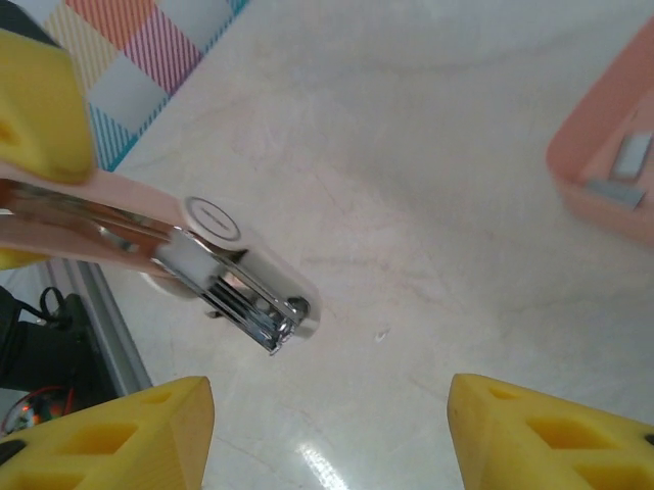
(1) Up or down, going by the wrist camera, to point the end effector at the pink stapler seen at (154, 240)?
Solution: up
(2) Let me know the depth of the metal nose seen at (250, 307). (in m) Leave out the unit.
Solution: 0.135
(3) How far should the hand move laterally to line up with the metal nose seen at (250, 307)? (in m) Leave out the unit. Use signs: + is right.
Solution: -0.026
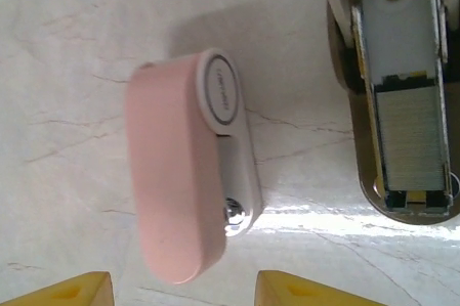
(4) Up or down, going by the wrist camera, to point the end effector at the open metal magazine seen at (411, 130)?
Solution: up
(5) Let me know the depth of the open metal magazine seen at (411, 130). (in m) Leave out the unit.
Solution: 0.094
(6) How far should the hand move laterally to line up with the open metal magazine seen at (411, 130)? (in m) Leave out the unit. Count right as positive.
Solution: 0.054
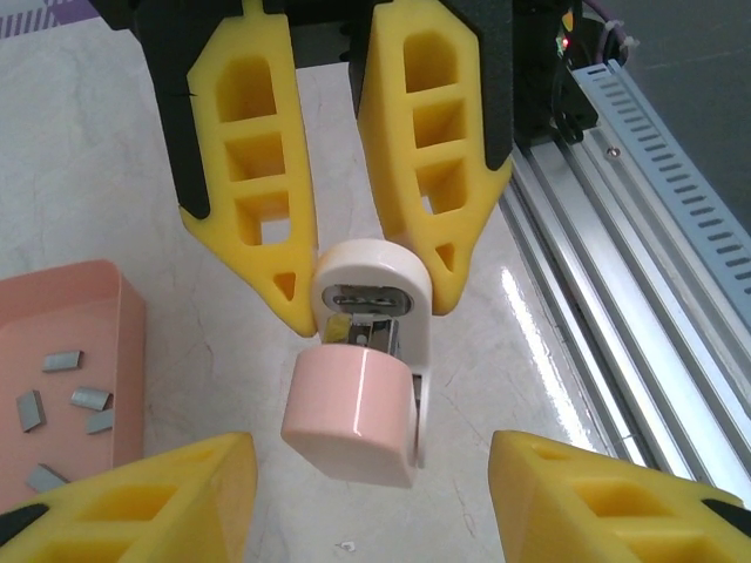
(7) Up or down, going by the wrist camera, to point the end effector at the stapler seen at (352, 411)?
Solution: up
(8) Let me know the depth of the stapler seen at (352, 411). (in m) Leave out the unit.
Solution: 0.082
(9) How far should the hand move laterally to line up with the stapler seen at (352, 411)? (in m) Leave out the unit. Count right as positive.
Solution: -0.004
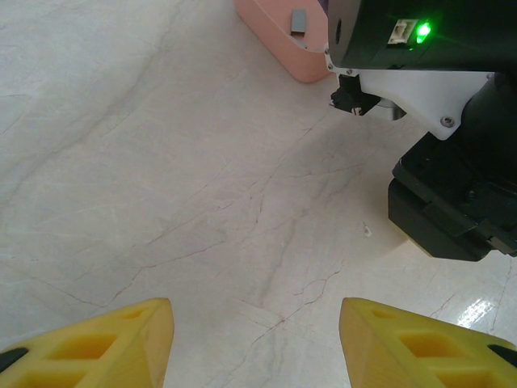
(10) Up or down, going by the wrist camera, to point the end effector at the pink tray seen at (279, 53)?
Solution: up
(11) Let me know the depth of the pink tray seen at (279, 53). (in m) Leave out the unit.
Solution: 0.267
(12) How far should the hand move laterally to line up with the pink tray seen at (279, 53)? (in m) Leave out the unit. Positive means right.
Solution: 0.021
